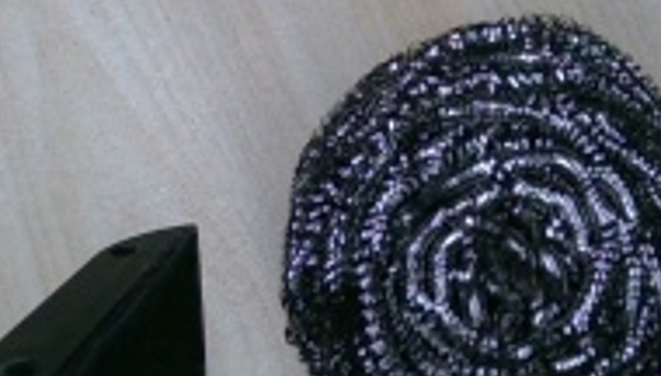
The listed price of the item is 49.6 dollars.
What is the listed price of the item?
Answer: 49.6 dollars
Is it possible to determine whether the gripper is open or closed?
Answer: Not clearly; only one dark finger is visible.
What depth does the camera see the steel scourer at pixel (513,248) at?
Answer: About 3.3 inches
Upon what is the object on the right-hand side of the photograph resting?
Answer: The metallic scourer is resting on a pale wood-grain surface.
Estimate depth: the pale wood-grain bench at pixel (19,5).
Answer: About 5.7 inches
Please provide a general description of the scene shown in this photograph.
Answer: A round, coiled metallic scourer rests on a pale surface with a wood-grain pattern, and it extends beyond the edge of the frame. A dark, angular gripper part enters from the lower left corner. The image is slightly blurred.
